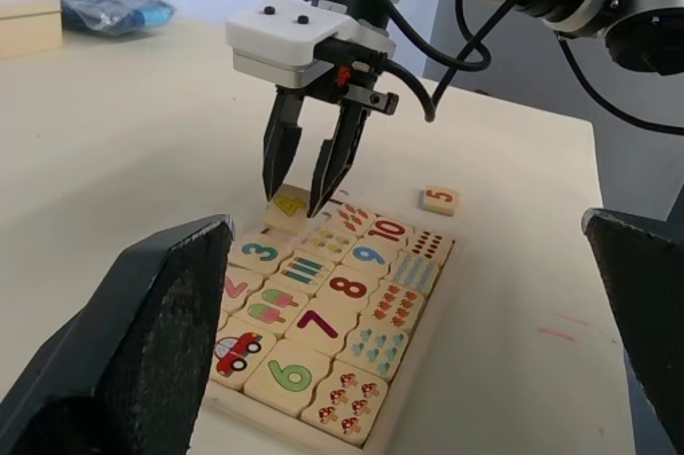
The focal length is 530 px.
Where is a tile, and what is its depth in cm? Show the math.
Position in the image: (285, 382)
Edge pixels: (263, 361), (312, 391)
Apparent size = sqrt((312 - 263)^2 + (391 - 361)^2) = 57 px
Physical size ≈ 2.6 cm
Distance from the camera = focal length * physical size / apparent size = 530 * 2.6 / 57 = 24.2 cm
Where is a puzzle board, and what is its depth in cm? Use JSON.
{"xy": [336, 296], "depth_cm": 28.7}
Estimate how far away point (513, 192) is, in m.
0.46
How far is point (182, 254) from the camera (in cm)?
7.6
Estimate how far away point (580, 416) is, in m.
0.24
